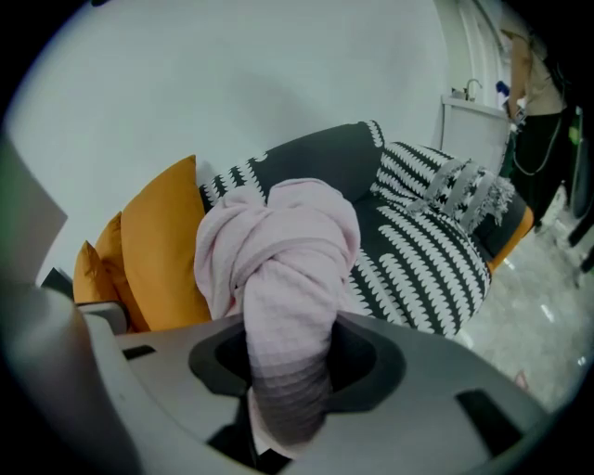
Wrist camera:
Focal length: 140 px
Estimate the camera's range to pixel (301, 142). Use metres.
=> 0.432 m from the camera.
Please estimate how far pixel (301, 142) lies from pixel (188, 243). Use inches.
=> Straight line: 18.5 in.
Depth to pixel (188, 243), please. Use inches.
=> Estimated at 11.7 in.
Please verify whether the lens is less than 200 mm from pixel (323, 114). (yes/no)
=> No.
